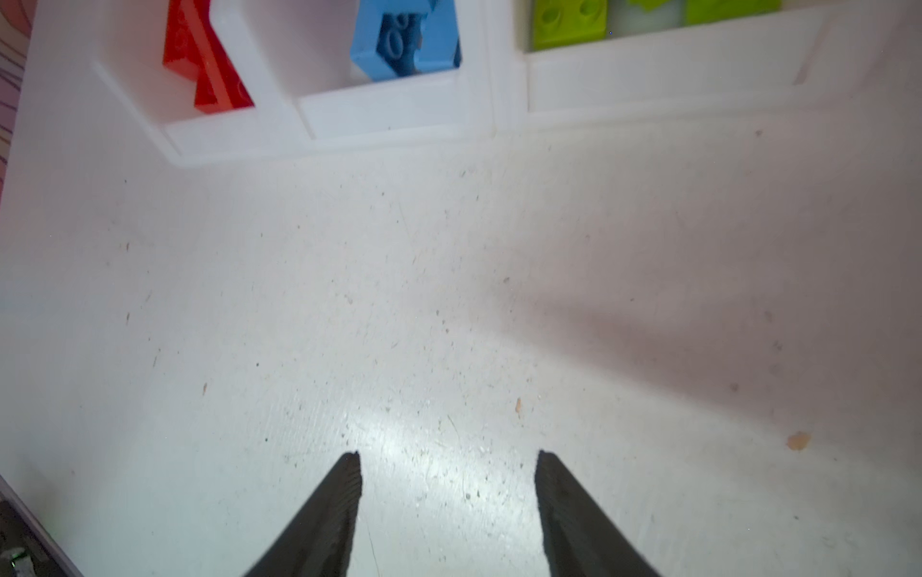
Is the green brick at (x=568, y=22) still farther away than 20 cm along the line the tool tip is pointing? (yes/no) No
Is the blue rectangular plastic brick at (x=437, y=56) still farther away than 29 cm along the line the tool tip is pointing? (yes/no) No
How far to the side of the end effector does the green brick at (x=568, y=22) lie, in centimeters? Right 5.9 cm
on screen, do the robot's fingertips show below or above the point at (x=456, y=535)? Above
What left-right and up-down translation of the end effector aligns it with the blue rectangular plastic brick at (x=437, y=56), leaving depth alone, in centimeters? Left 0.0 cm and up 11.0 cm
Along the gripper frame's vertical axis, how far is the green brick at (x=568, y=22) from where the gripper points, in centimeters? Up 12.2 cm
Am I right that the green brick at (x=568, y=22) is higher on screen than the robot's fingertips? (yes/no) Yes
